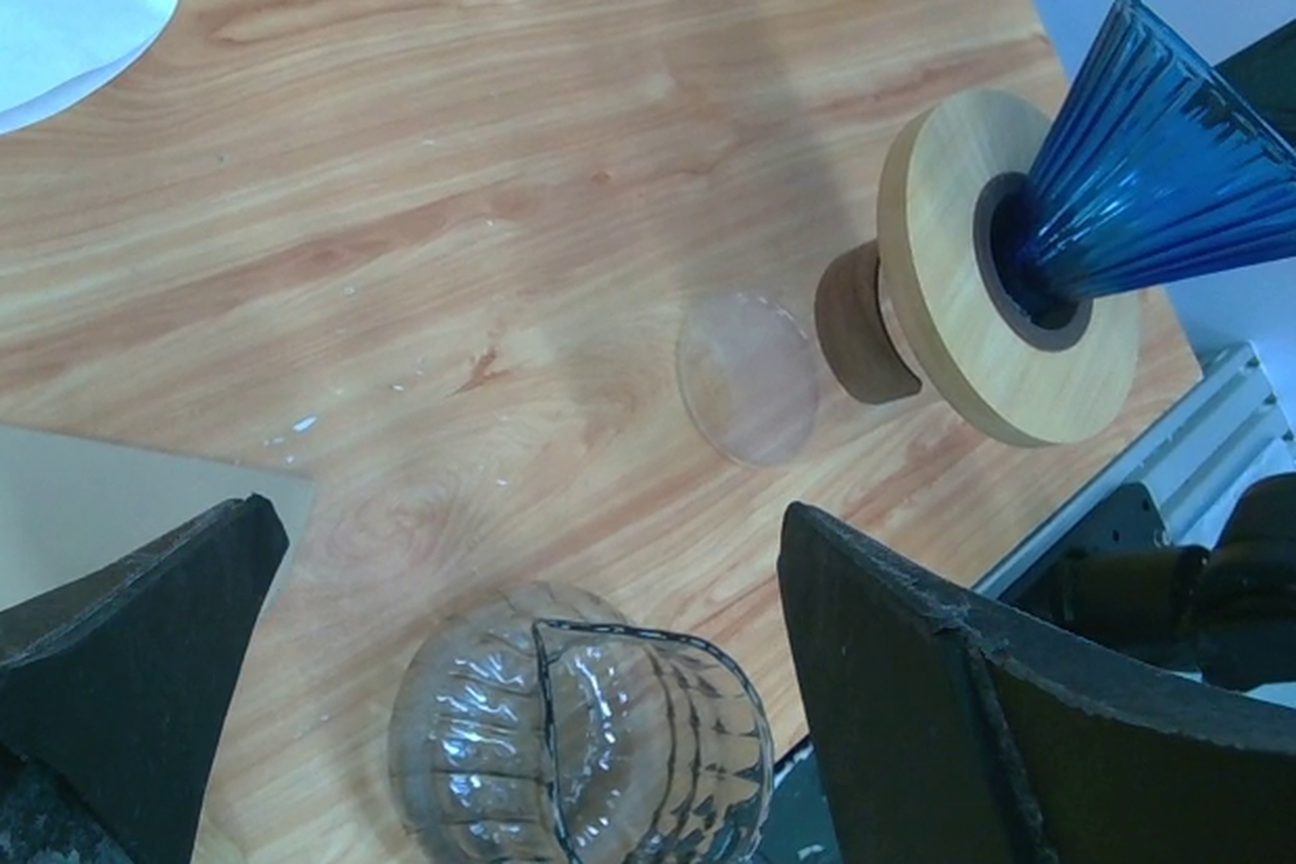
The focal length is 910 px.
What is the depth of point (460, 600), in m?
0.333
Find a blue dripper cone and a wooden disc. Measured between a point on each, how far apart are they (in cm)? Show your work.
Blue dripper cone: pixel (1176, 195), depth ≈ 24.1 cm
Wooden disc: pixel (1034, 393), depth ≈ 27.8 cm
Difference in the image plane ≈ 5.6 cm
Depth difference = 27.8 - 24.1 = 3.7 cm
Distance = sqrt(difference in the image plane^2 + depth difference^2) = sqrt(5.6^2 + 3.7^2) = 6.7 cm
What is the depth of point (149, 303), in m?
0.302
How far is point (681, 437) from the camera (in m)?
0.395
